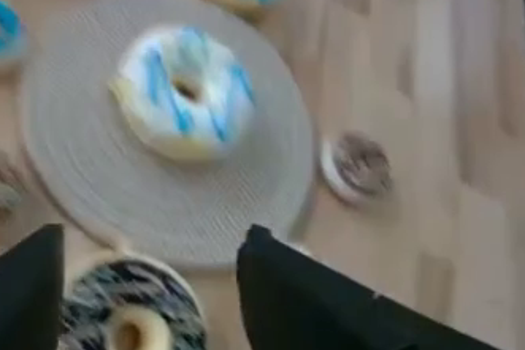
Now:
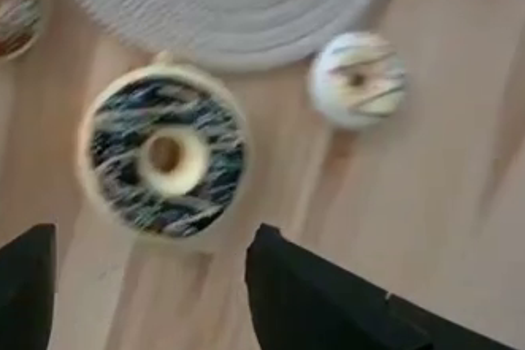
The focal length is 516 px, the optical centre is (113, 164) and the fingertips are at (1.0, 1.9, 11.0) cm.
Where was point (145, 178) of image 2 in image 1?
out of view
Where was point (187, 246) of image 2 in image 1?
out of view
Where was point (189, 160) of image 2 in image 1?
[154, 344]
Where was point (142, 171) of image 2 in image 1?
out of view
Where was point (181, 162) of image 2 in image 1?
[143, 348]
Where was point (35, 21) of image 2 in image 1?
[16, 203]
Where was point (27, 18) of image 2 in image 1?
[10, 199]
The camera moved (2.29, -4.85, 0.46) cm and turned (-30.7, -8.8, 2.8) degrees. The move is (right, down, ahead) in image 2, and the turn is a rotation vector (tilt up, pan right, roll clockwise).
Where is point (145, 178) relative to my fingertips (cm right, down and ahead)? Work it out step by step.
In image 1: out of view, so can't triangulate
Estimated depth ≈ 23.3 cm
Right of the camera = (x - centre x) · depth / focal length = (145 - 113) · 23.3 / 516 = 1.4 cm
Down from the camera = (y - centre y) · depth / focal length = (178 - 164) · 23.3 / 516 = 0.6 cm
From the fingertips = (right, down, depth) - fingertips = (1.4, 0.6, 23.3) - (1.0, 1.9, 11.0) = (0.4, -1.3, 12.3) cm
Between the fingers? no
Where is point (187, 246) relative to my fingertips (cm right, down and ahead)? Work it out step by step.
In image 1: out of view, so can't triangulate
Estimated depth ≈ 26.8 cm
Right of the camera = (x - centre x) · depth / focal length = (187 - 113) · 26.8 / 516 = 3.8 cm
Down from the camera = (y - centre y) · depth / focal length = (246 - 164) · 26.8 / 516 = 4.3 cm
From the fingertips = (right, down, depth) - fingertips = (3.8, 4.3, 26.8) - (1.0, 1.9, 11.0) = (2.8, 2.4, 15.8) cm
Between the fingers? no
